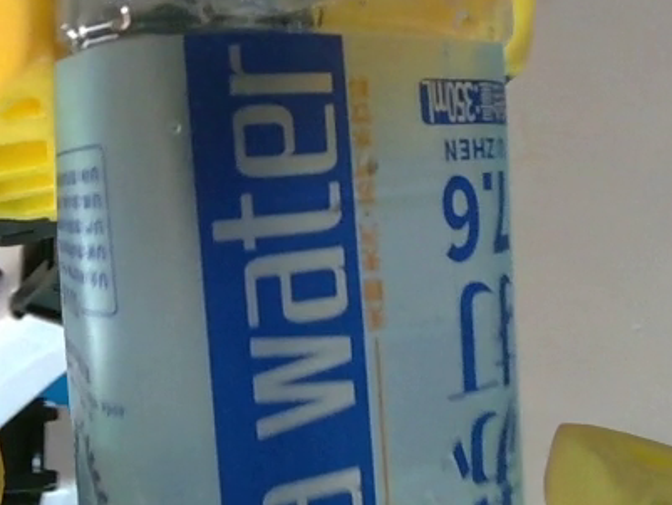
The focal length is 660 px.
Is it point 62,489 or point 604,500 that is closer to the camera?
point 604,500

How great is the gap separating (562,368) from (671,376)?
0.081m

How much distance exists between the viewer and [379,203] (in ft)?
0.221

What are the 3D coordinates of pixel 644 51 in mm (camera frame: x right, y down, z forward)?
(229, -151, 509)

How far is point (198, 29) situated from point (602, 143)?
51.7 cm

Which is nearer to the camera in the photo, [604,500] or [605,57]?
[604,500]

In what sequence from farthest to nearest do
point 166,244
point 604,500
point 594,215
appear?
point 594,215, point 604,500, point 166,244

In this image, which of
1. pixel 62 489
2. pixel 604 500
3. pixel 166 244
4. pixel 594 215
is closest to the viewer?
pixel 166 244

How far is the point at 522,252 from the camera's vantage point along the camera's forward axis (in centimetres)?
57.1

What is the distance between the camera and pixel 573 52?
0.560 metres

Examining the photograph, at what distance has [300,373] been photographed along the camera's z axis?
0.064 meters

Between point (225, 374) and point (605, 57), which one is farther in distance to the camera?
point (605, 57)

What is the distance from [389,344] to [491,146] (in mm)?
25

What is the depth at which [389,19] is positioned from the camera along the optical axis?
0.225ft

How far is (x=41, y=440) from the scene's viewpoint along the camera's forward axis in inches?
16.82

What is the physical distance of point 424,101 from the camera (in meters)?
0.070

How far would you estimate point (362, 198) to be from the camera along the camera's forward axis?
0.066 metres

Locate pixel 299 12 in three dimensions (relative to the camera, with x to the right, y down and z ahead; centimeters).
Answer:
(-0.4, -2.4, 6.4)

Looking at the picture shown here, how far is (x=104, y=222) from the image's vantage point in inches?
2.31

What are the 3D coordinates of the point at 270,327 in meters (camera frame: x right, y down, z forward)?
(-0.006, 0.007, 0.062)

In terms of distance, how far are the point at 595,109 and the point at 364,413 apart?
0.524m

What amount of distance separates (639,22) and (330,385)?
1.766 ft
